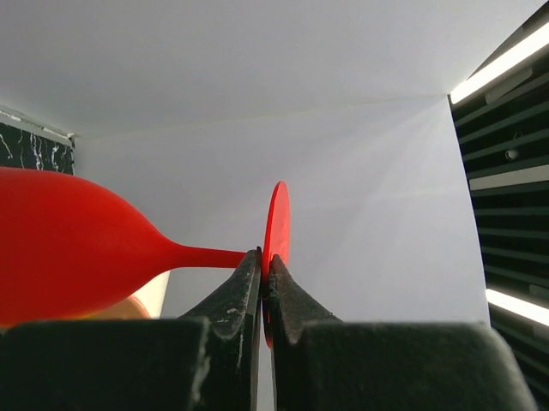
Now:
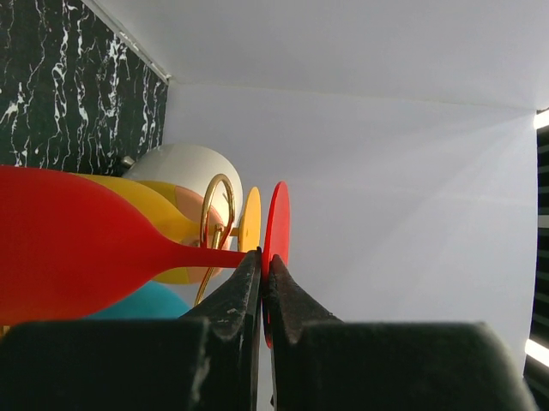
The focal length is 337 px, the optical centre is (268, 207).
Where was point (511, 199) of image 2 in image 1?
[444, 187]
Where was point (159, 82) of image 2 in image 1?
[57, 146]
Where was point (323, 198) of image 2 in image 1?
[260, 227]
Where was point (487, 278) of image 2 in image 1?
[438, 270]
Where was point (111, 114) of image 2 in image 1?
out of view
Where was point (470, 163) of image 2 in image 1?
[397, 160]
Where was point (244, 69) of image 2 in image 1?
[145, 114]
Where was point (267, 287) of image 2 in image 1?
on the gripper
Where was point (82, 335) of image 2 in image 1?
on the gripper
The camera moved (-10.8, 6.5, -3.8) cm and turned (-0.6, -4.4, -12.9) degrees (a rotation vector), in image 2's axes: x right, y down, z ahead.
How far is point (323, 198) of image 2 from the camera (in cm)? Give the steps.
Match in image 1: (260, 227)
Lens distortion: small
Corrected for the turn = (260, 227) rotated by (0.6, 4.4, 12.9) degrees = (282, 224)
Disparity in x = 282 − 323 = -41 px
Pixels from centre = 282 − 268 = 14 px
Depth = (focal length × move right − pixels from centre × move ahead) / disparity = (337 × (-10.8) − 14 × (-3.8)) / (-41) = (-3639.6 − (-53.2)) / (-41) = -3586.4 / (-41) = 87.5 cm
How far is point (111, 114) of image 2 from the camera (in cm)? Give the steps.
Match in image 1: out of view, so can't triangulate
Estimated depth ≈ 63.8 cm
